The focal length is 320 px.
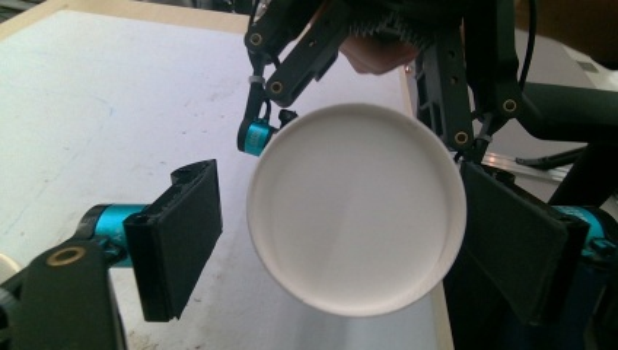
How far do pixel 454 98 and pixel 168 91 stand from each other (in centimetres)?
31.2

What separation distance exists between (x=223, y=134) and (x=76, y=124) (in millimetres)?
141

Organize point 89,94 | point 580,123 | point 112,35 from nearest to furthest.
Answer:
point 580,123
point 89,94
point 112,35

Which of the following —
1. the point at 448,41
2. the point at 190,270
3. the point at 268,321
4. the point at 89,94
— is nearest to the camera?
the point at 190,270

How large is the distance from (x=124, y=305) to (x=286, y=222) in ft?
0.539

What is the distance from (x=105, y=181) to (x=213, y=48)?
245 millimetres

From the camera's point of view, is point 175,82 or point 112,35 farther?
point 112,35

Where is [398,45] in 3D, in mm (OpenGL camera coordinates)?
(48, 67, -166)

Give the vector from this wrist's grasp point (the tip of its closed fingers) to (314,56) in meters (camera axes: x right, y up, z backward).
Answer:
(-0.008, 0.056, -0.020)

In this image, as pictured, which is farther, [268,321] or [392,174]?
[268,321]

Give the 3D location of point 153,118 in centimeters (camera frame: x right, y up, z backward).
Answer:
(-15.4, 5.5, -31.5)

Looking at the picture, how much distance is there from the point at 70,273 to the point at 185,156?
0.240m

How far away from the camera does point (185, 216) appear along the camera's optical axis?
0.077 metres

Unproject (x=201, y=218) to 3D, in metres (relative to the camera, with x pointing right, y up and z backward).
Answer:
(-0.029, -0.012, -0.085)

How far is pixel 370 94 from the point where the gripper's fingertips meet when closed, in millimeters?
303

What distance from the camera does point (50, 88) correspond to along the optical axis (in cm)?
33.7

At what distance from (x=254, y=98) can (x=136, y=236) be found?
0.087 meters

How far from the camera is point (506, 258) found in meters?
0.080

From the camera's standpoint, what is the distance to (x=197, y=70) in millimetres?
382

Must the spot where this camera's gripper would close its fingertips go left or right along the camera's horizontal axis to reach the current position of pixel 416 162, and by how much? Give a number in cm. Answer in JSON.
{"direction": "right", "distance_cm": 1.8}

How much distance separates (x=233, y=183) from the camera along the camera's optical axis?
26.5cm

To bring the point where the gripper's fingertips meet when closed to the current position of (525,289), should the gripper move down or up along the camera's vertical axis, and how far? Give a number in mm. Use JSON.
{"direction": "down", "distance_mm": 20}

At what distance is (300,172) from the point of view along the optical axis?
8.6 cm

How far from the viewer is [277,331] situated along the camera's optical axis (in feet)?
0.617

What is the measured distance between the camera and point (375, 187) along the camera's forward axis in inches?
3.35

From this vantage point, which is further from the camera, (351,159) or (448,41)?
(448,41)

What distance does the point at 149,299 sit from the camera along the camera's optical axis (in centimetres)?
6.8
